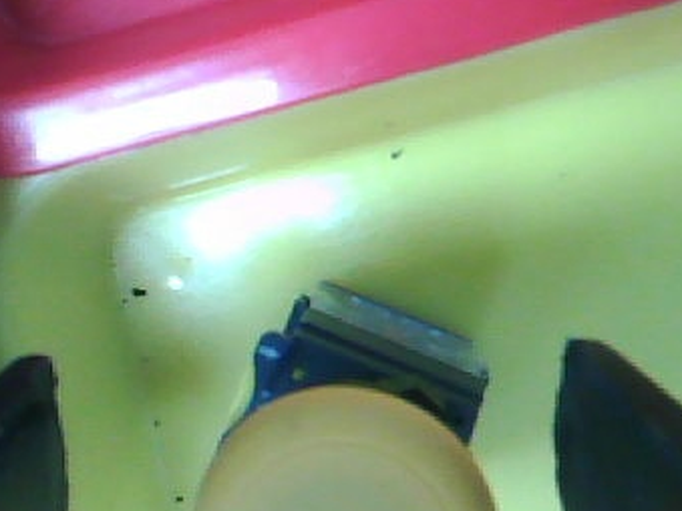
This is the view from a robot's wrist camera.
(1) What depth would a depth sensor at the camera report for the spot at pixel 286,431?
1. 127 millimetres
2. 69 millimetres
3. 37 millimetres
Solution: 1.
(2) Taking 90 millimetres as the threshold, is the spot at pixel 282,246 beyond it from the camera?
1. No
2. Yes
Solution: 2.
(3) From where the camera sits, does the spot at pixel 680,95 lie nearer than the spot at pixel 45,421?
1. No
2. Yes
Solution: 1.
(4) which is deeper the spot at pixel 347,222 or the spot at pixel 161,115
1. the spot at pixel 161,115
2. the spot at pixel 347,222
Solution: 2.
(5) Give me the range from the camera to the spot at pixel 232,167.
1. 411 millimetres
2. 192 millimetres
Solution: 2.
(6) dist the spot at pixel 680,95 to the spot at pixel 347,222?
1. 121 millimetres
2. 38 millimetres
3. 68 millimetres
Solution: 3.
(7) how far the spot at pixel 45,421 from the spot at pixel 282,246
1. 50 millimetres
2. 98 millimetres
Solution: 2.
